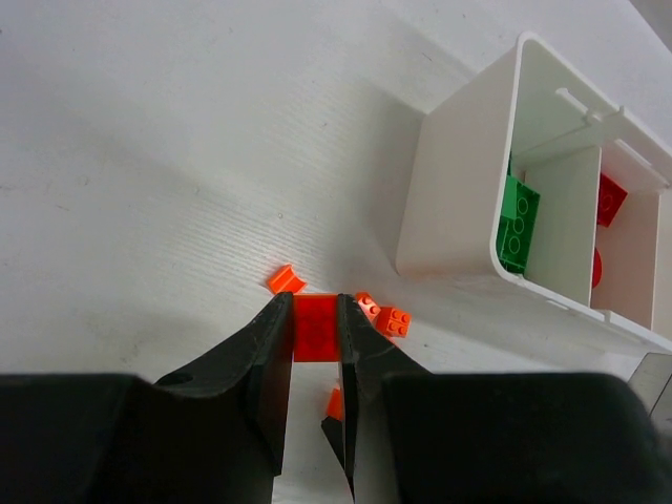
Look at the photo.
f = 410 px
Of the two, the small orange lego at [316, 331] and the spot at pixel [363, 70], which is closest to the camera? the small orange lego at [316, 331]
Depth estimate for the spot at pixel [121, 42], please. roughly 203 millimeters
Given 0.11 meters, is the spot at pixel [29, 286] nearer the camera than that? no
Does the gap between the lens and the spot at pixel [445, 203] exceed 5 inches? yes
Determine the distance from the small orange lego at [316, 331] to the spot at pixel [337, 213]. roughly 128 millimeters
